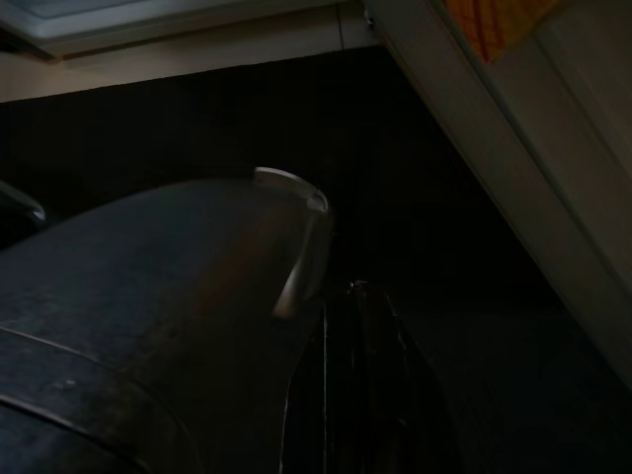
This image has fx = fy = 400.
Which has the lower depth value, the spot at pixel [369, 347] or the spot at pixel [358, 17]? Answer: The spot at pixel [369, 347] is closer.
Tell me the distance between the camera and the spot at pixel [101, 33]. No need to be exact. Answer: Depth: 26 inches.
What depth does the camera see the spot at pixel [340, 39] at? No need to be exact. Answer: That's 28 inches.
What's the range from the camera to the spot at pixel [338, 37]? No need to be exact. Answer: Its depth is about 28 inches.
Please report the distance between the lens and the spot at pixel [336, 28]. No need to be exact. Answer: It's about 28 inches away.
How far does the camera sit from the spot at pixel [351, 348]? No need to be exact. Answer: It's about 3 inches away.
